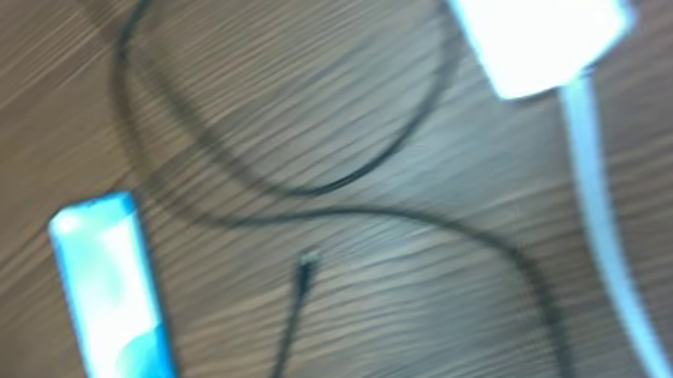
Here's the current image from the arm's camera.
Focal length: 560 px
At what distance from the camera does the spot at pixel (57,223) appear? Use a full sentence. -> Relative to the camera, the spot at pixel (57,223) sits at a depth of 40.5 centimetres.
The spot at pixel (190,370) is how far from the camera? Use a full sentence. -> The range from the camera to the spot at pixel (190,370) is 38.9 centimetres.
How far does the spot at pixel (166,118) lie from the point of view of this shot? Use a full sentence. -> The z-distance from the camera to the spot at pixel (166,118) is 38.5 centimetres.
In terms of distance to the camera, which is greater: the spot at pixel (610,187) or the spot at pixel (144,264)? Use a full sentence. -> Of the spot at pixel (610,187) and the spot at pixel (144,264), the one with the larger depth is the spot at pixel (144,264).
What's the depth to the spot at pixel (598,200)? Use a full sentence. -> The spot at pixel (598,200) is at a depth of 31.6 centimetres.
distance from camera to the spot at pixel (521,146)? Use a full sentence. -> The spot at pixel (521,146) appears at a camera distance of 32.5 centimetres.
